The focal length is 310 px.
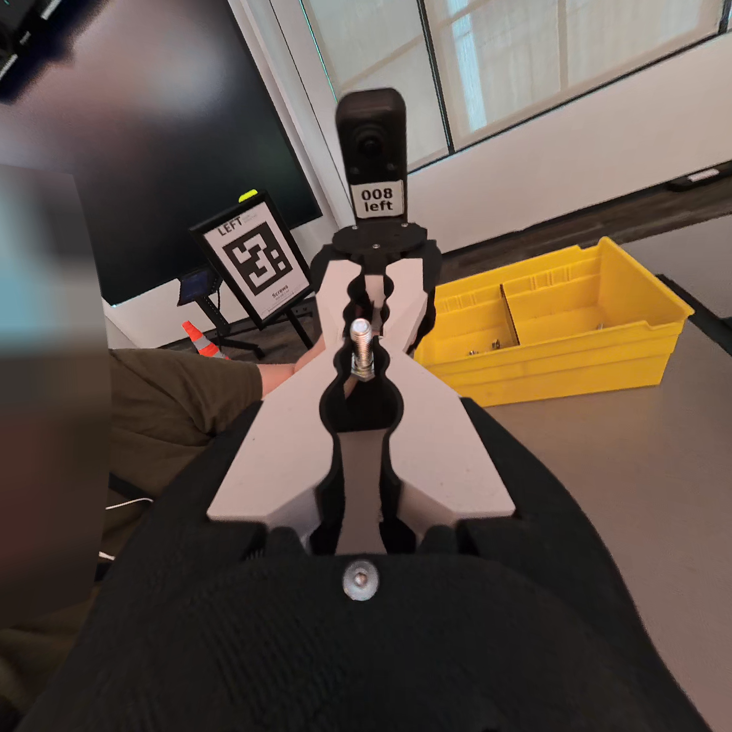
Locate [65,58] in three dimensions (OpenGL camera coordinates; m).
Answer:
(-1.157, 1.182, -1.182)

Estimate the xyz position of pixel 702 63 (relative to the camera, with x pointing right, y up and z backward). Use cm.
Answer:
(200.2, 180.2, -182.7)

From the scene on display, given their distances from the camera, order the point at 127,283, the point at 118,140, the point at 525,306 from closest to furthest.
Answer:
1. the point at 525,306
2. the point at 118,140
3. the point at 127,283

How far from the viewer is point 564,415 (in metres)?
0.369

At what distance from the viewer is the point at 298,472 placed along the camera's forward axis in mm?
72

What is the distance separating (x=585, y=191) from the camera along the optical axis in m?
2.307

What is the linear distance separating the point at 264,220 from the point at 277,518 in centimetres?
94.8

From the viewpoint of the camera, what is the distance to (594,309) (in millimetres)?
483

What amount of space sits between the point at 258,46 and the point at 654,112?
2605 millimetres

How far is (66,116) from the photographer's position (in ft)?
4.311

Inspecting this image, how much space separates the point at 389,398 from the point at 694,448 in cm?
36.4

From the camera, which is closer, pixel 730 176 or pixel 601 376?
pixel 601 376

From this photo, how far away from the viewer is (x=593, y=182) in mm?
2264

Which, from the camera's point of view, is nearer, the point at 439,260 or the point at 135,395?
the point at 439,260

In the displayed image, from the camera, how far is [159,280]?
178.9 cm

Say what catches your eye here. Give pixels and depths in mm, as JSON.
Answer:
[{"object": "bolt", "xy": [361, 346], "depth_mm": 139}, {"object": "bin", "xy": [554, 356], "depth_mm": 341}]

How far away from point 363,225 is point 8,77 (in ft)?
6.833

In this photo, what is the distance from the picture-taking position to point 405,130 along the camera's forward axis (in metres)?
0.196
